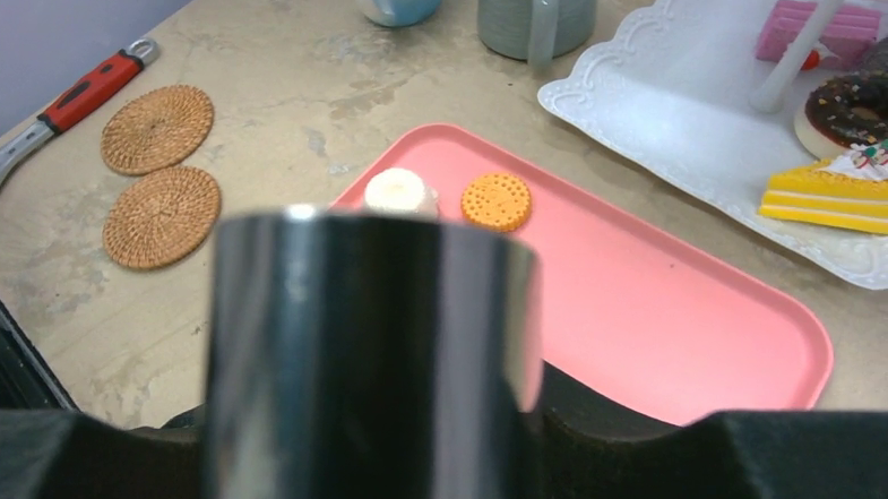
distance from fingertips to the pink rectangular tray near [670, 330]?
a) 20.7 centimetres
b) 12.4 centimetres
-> a
